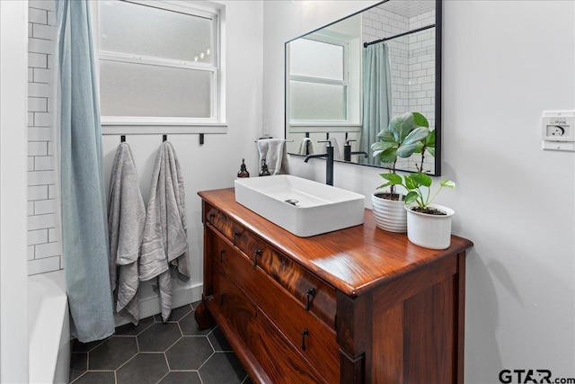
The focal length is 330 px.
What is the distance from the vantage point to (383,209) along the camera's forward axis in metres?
1.30

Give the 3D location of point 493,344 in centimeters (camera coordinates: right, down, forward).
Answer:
(75, 56, 121)

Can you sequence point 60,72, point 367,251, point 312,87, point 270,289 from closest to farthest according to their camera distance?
point 367,251, point 270,289, point 60,72, point 312,87

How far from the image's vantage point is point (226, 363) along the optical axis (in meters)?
1.80

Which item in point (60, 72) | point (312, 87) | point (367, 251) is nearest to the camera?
point (367, 251)

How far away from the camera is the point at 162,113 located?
2.28 m

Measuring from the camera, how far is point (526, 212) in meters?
1.09

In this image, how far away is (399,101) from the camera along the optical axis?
1.46 metres

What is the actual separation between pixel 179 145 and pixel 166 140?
0.28ft

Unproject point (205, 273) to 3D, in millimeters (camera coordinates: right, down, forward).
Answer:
(-520, 517, 2092)

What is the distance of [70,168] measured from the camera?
5.54ft

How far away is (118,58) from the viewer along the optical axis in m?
2.08

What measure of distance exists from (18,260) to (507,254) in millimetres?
1357

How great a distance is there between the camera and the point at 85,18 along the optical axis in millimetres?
1705

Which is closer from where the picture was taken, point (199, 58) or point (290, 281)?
point (290, 281)

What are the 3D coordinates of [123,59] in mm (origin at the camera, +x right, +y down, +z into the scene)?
(-1038, -836, 2096)

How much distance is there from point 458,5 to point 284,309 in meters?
1.34

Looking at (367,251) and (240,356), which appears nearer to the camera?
(367,251)

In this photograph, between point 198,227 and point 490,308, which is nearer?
point 490,308

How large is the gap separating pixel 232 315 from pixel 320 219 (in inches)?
34.9

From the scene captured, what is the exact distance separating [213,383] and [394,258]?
1.19m

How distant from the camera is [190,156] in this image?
90.4 inches

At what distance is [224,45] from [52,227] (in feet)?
5.27
